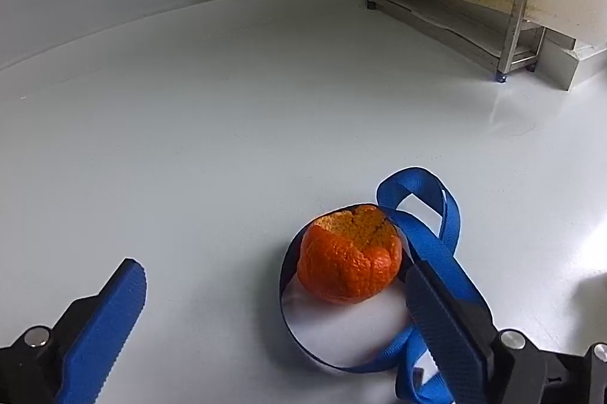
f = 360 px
<question>How wide is the orange peel at (348, 259) where the fingers would close on it? (Unit: cm)</question>
<answer>About 4.6 cm.</answer>
<question>In this image, which is closer: the white counter at (188, 137) or the orange peel at (348, 259)?</question>
<answer>The orange peel.</answer>
